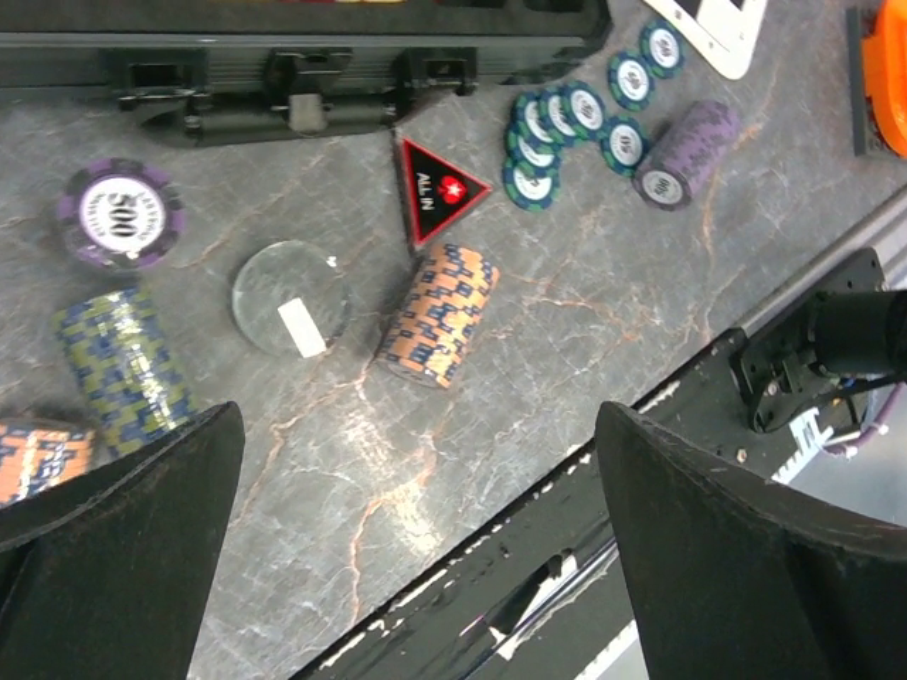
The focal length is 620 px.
Depth reading at the red-black triangle (metres)? Leave out the unit.

0.337

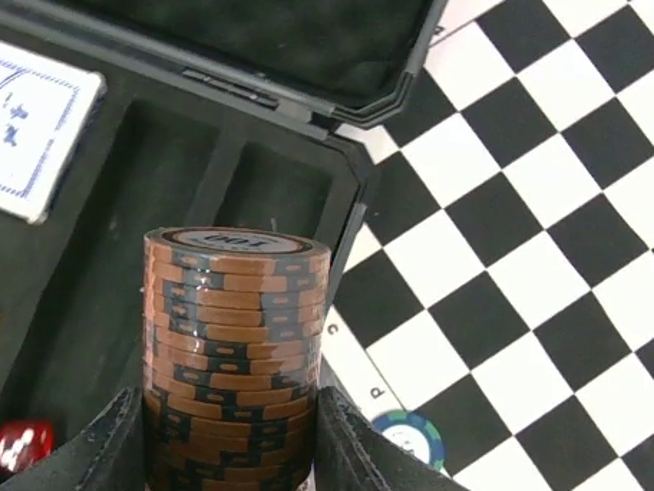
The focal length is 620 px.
Depth reading at the dice seen at (25, 435) (metres)? Leave out the unit.

0.240

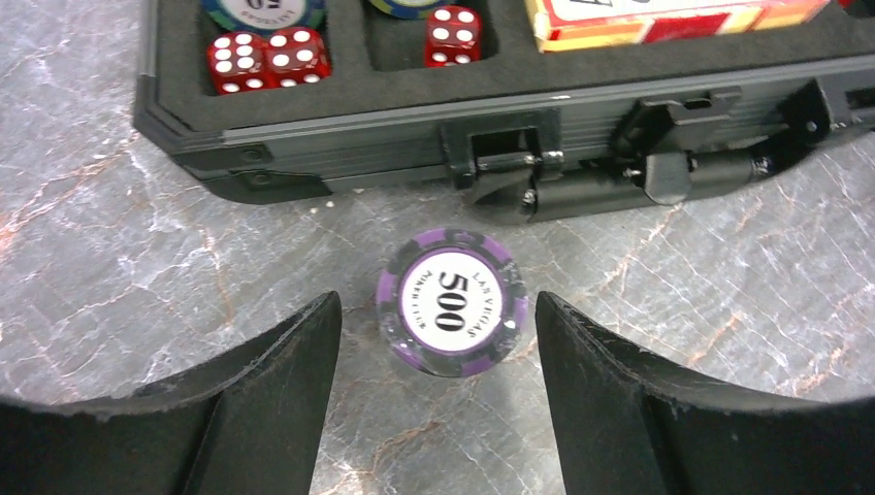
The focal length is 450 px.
Depth reading at the red die seen at (454, 23) (metres)? Leave out the unit.

0.144

